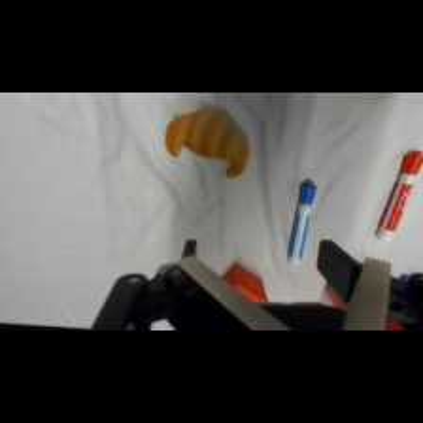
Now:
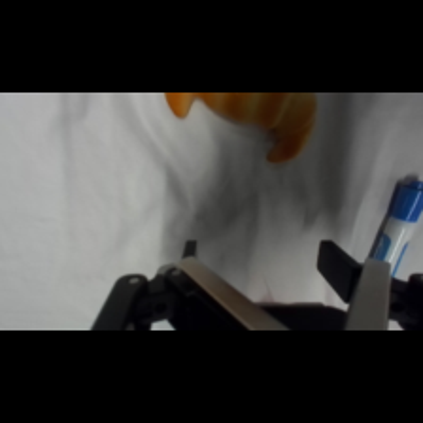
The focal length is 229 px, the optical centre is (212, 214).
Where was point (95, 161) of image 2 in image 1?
[126, 184]
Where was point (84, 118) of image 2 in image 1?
[118, 160]
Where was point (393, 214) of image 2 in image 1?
[301, 202]
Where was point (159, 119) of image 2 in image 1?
[163, 158]
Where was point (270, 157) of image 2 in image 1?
[228, 175]
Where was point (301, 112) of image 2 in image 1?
[240, 151]
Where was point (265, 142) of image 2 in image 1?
[224, 167]
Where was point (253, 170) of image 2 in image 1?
[220, 183]
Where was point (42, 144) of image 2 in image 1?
[93, 176]
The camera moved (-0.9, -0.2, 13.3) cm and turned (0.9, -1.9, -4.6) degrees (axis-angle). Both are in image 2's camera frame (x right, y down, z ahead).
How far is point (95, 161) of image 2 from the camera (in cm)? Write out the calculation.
Same point in image 1: (126, 184)
Lens distortion: small
With the camera's turn undone = (126, 184) rotated by (-0.9, 1.9, 4.6) degrees = (137, 182)
Disparity in x = 137 - 95 = 42 px
Pixels from centre = 137 - 212 = -75 px
Depth = (focal length × move right - pixels from centre × move ahead) / disparity = (229 × (-0.9) - (-75) × 13.3) / 42 = (-206.1 - (-997.5)) / 42 = 791.4 / 42 = 18.8 cm
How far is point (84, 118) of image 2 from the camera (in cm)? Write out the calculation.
Same point in image 1: (118, 160)
Lens distortion: small
With the camera's turn undone = (118, 160) rotated by (-0.9, 1.9, 4.6) degrees = (131, 158)
Disparity in x = 131 - 84 = 47 px
Pixels from centre = 131 - 212 = -81 px
Depth = (focal length × move right - pixels from centre × move ahead) / disparity = (229 × (-0.9) - (-81) × 13.3) / 47 = (-206.1 - (-1077.3)) / 47 = 871.2 / 47 = 18.5 cm
